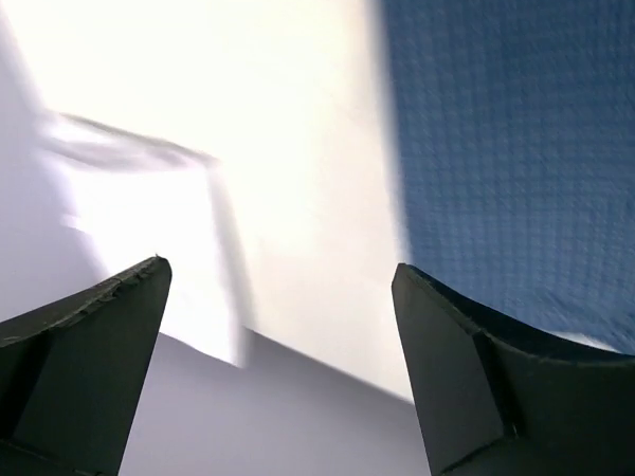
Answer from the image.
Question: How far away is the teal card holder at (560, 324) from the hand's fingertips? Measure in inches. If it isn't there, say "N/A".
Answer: N/A

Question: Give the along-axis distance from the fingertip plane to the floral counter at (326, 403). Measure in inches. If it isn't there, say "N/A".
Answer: N/A

